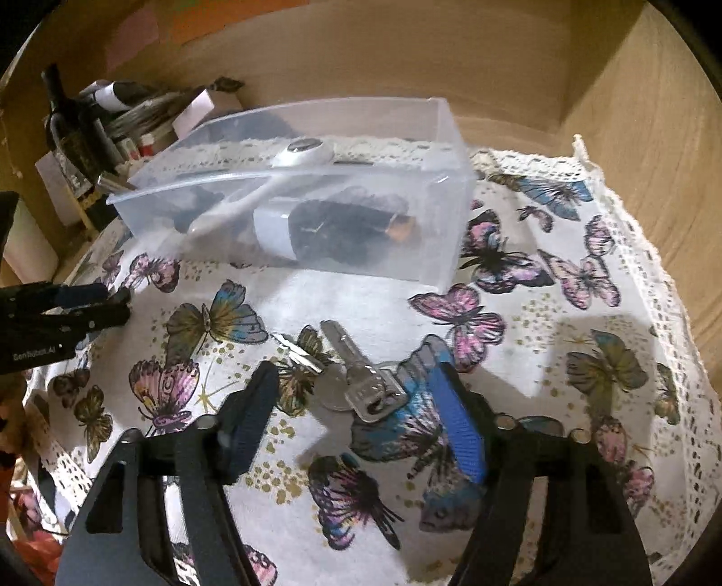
In this image, the depth of the spot at pixel (x=236, y=399) is roughly 8.2cm.
The scene depth at the spot at pixel (x=415, y=369) is 13.0cm.
Measured in 3D, the distance from the spot at pixel (x=236, y=399) to the spot at pixel (x=340, y=141) is 27.4cm.
From the lens, the spot at pixel (x=507, y=218) is about 19.2cm away.
The spot at pixel (x=340, y=141) lies at roughly 26.6cm from the camera.
